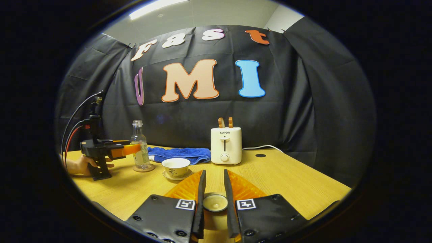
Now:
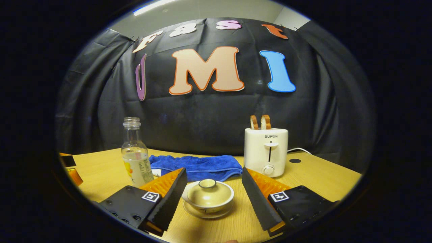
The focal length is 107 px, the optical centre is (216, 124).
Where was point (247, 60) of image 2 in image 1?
[224, 71]
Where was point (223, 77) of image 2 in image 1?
[202, 87]
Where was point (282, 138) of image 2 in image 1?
[235, 134]
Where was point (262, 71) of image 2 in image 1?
[235, 80]
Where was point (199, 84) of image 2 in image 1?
[184, 93]
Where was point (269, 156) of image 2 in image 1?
[225, 147]
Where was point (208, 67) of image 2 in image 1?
[191, 79]
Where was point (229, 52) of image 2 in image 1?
[208, 65]
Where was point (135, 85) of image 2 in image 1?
[134, 91]
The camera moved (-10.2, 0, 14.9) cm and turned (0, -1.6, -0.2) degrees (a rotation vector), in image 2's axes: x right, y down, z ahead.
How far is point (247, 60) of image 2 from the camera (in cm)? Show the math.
In image 1: (224, 71)
Lens distortion: too large to triangulate
Depth ~ 45.9 cm
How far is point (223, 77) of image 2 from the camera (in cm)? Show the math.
In image 1: (202, 87)
Lens distortion: too large to triangulate
Depth ~ 47.8 cm
